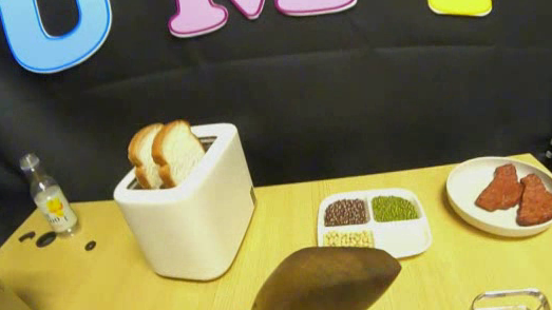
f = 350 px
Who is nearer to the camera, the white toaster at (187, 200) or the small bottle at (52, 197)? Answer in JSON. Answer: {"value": "white toaster"}
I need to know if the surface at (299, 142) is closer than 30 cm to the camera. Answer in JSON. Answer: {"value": false}
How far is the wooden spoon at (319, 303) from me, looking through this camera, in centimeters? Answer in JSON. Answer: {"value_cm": 7.1}
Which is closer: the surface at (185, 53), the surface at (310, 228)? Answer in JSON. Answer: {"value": "surface at (310, 228)"}
